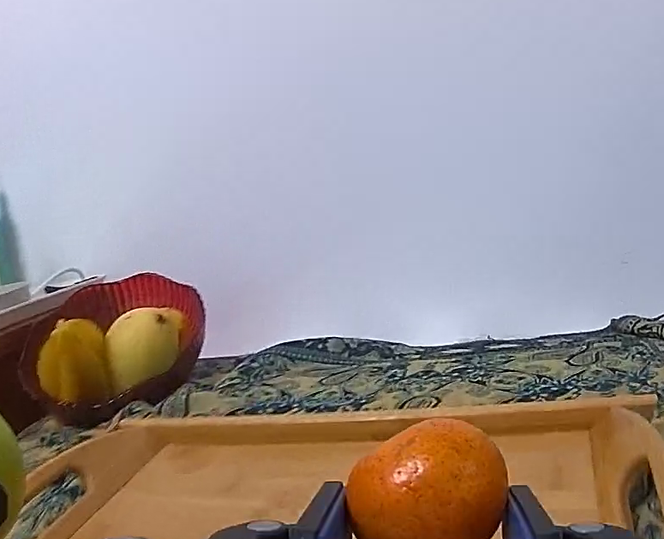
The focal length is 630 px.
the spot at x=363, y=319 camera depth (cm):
79.6
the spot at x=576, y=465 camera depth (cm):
31.9
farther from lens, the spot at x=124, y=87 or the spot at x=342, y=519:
spot at x=124, y=87
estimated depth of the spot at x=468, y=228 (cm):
73.8
